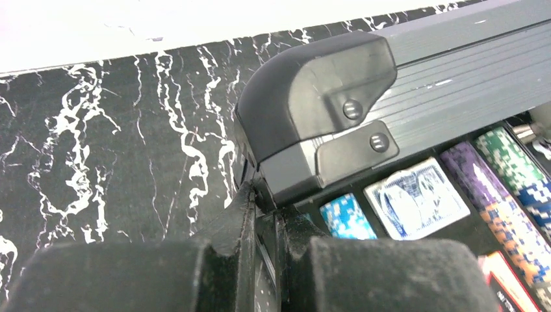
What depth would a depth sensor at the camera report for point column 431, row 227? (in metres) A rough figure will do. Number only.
0.28

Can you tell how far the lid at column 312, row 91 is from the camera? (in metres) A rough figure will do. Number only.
0.09

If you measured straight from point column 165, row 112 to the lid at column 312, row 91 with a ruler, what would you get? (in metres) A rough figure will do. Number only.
0.33

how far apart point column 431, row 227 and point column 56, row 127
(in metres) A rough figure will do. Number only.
0.45

